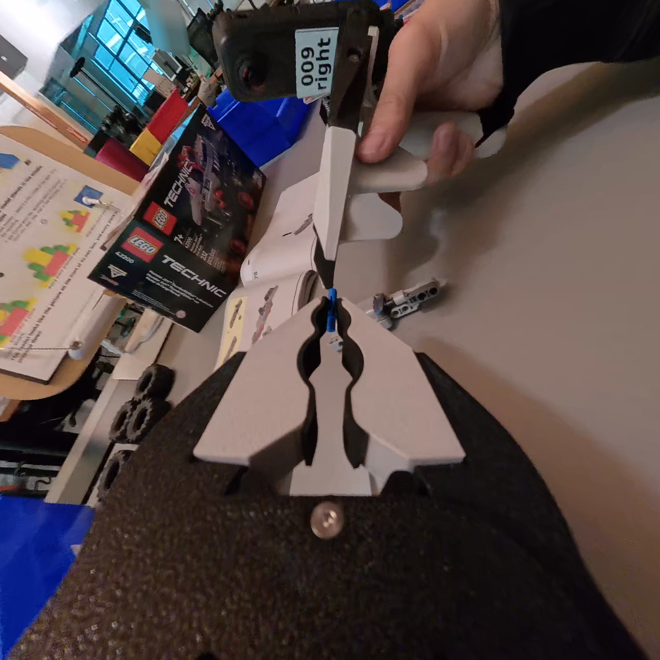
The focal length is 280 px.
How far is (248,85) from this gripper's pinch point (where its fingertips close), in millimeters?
177

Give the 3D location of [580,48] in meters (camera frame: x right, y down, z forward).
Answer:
(0.145, -0.163, 0.161)

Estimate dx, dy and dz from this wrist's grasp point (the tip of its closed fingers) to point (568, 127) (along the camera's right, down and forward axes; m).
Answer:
(0.174, -0.133, 0.049)

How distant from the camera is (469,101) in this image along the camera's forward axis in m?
0.176

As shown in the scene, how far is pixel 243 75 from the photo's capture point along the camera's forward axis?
192mm

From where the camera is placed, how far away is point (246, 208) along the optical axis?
17.93 inches

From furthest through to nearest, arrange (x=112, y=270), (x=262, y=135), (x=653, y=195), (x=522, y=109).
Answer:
(x=262, y=135) > (x=112, y=270) > (x=522, y=109) > (x=653, y=195)

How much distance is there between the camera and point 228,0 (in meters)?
3.180

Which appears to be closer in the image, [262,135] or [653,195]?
[653,195]

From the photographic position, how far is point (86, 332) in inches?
13.80

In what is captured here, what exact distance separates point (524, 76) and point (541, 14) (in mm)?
26

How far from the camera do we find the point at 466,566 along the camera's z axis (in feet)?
0.146

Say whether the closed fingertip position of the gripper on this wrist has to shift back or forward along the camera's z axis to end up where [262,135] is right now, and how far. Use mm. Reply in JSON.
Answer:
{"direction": "forward", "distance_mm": 352}

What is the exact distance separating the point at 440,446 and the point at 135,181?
563 mm

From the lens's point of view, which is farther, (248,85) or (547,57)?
(248,85)

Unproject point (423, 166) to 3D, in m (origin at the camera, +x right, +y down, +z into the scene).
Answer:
(0.051, -0.090, 0.152)

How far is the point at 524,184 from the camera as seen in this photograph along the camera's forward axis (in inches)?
8.00

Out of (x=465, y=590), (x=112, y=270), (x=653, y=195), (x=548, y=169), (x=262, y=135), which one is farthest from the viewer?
(x=262, y=135)

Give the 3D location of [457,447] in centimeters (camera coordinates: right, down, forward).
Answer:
(3.1, 2.8, 6.7)

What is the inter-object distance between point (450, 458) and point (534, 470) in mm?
18

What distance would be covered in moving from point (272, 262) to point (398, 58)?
231 millimetres

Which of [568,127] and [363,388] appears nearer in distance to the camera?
[363,388]

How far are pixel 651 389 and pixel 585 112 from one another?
20.3 centimetres

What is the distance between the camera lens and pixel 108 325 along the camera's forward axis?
38.7 cm

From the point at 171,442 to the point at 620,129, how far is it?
0.298m

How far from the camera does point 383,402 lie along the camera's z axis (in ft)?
0.256

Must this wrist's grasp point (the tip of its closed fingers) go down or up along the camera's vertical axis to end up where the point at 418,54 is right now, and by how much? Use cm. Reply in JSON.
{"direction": "up", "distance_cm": 12.9}
